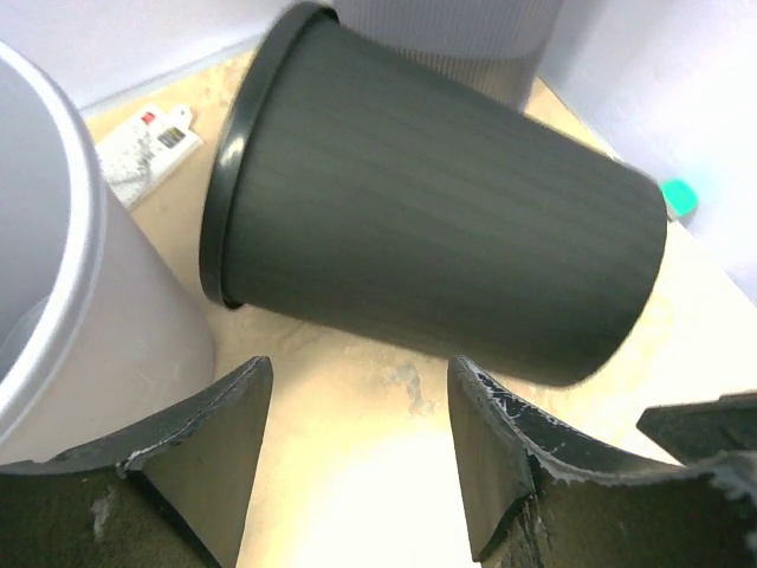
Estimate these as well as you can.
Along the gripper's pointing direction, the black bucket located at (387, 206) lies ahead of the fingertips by 4.2 inches.
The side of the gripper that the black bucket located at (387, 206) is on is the right.
